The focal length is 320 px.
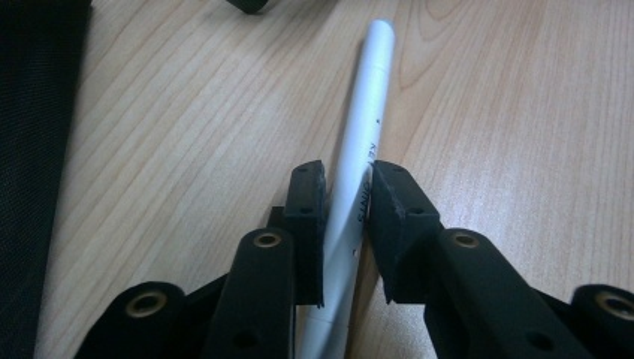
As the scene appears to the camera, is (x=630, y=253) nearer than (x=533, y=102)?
Yes

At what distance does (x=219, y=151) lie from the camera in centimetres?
11.9

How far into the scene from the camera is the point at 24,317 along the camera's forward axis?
0.090m

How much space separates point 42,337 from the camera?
94 millimetres

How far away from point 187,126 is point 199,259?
52mm

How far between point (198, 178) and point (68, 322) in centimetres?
5.7

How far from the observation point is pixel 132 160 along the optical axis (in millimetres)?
118

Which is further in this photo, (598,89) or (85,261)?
(598,89)

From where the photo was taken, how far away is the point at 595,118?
12.9 centimetres

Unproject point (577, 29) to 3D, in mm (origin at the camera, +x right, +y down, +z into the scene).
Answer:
(122, -70, 150)

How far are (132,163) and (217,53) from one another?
5.9 centimetres

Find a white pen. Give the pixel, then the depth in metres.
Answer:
(356, 171), 0.097 metres

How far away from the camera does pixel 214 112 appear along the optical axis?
0.415 feet

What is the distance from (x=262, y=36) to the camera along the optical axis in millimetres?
144

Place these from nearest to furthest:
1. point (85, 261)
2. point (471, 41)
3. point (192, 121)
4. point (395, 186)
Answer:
point (395, 186), point (85, 261), point (192, 121), point (471, 41)

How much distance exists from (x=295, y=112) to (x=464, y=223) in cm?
7.4

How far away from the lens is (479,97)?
5.21 inches

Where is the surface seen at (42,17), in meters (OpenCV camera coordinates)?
(-0.116, -0.069, 0.136)
